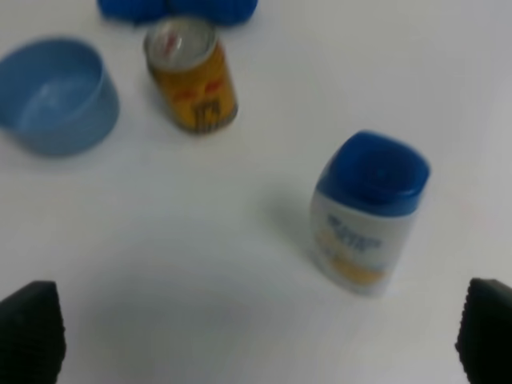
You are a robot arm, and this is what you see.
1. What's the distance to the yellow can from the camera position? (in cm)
Roughly 38.5 cm
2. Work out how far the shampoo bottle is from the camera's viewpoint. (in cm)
Roughly 23.9 cm
